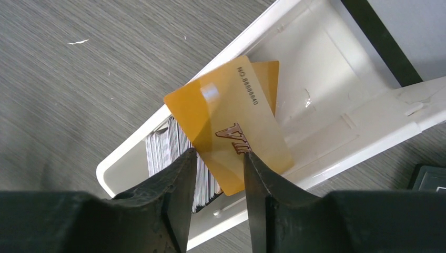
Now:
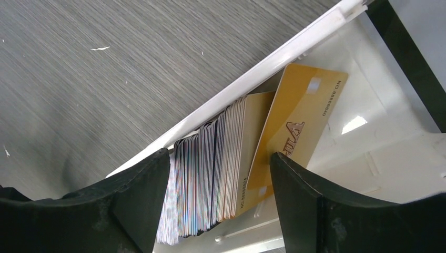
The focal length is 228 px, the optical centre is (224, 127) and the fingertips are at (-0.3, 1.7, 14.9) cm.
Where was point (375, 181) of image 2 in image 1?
[354, 131]
